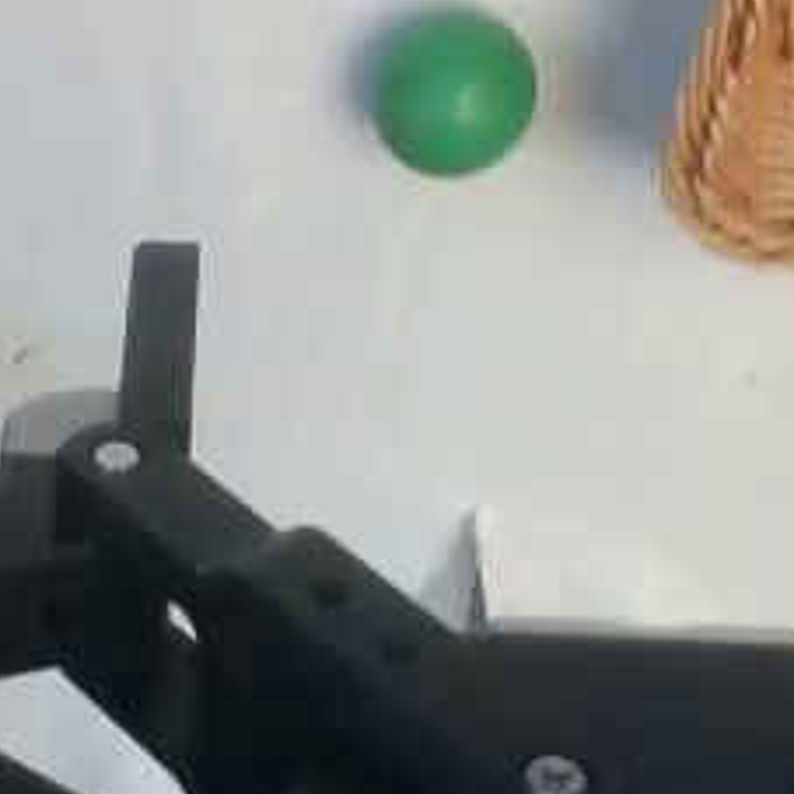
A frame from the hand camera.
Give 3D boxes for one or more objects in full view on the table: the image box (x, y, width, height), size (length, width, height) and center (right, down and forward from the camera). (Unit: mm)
green ball: [374, 7, 165, 171]; [39, 36, 40]; [14, -84, 581] mm

